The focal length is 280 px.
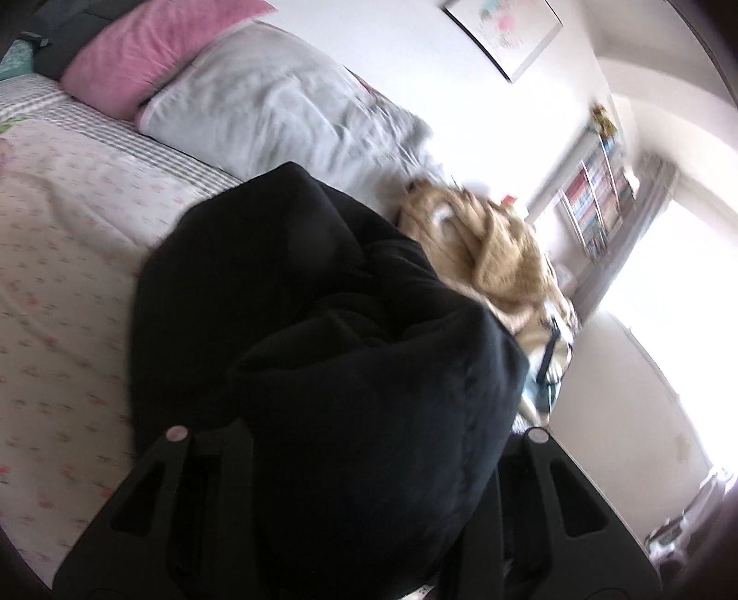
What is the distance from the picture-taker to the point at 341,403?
0.069 metres

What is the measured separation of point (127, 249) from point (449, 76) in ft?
3.978

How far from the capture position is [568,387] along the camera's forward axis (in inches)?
72.52

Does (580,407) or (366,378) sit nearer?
(366,378)

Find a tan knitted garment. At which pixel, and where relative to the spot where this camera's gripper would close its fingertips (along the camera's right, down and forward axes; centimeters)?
(488, 249), offset (38.9, -16.8, 65.2)

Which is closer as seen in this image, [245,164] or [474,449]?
[474,449]

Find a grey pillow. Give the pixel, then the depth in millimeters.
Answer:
[276,106], 549 millimeters

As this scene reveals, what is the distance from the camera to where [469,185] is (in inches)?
47.40

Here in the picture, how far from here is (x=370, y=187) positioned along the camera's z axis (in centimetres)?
75.6

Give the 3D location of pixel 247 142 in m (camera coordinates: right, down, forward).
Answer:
(-0.258, -0.350, 0.551)

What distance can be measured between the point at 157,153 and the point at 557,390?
4.099ft

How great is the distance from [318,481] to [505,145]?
148.8 cm

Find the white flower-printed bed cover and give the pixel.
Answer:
[69, 254]

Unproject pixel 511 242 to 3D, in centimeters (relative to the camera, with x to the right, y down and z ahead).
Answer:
(48.9, -16.6, 80.5)

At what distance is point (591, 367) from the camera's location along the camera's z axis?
1699 mm

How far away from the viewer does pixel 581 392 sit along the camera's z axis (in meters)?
1.723

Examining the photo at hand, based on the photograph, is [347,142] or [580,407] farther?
[580,407]

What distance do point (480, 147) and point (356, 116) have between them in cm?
69.1

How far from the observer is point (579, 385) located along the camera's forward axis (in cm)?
175.6

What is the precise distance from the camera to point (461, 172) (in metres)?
1.149

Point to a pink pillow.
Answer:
(152, 41)
